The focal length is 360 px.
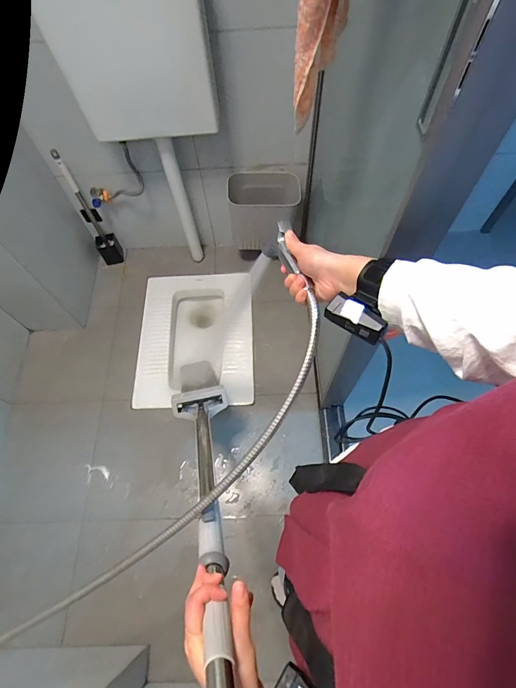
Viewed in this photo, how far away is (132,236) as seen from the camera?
5.048 feet

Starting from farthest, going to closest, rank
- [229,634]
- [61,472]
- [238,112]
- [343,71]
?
[61,472], [238,112], [343,71], [229,634]

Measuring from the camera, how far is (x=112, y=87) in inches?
37.23

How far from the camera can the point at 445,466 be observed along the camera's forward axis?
204mm

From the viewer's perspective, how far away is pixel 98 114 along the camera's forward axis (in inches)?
39.70

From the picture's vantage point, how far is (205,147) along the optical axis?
1.22 metres

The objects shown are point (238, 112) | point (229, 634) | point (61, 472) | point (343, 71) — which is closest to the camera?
point (229, 634)

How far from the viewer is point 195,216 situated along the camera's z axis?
4.792 ft

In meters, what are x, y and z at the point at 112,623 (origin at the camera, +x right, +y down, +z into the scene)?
(-0.398, 0.764, 0.999)

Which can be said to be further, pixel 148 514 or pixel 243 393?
pixel 243 393

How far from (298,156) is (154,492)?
1.20m

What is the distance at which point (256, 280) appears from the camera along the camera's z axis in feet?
4.98

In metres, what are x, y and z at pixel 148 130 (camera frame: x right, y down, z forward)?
(-0.316, -0.616, 1.054)

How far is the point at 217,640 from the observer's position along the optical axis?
0.35 metres

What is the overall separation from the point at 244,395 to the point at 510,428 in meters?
1.18

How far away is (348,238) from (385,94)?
61.0cm

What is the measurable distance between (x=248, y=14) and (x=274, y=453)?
1.20 meters

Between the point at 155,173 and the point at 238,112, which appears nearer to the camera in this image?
the point at 238,112

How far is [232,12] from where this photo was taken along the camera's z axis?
2.797 ft

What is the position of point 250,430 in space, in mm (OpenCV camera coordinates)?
(-27, 309, 1306)

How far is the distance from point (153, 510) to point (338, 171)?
4.024 ft

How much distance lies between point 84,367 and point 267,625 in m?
1.06

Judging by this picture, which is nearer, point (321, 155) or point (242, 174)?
point (321, 155)
